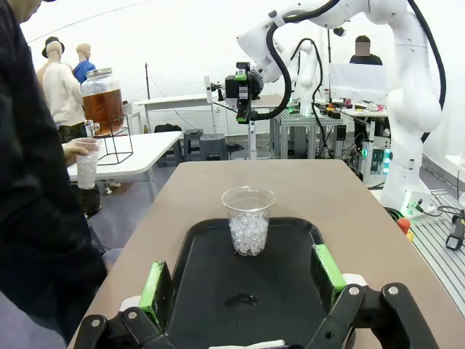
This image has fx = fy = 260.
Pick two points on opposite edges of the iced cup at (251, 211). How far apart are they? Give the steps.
Physical span: about 12.0 cm
Opposite edges: (245, 187), (261, 251)
Span in the image = sqrt((261 - 245)^2 + (251 - 187)^2) = 66 px
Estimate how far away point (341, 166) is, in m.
0.861
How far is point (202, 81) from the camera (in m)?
3.772
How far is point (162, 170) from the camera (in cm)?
327.3
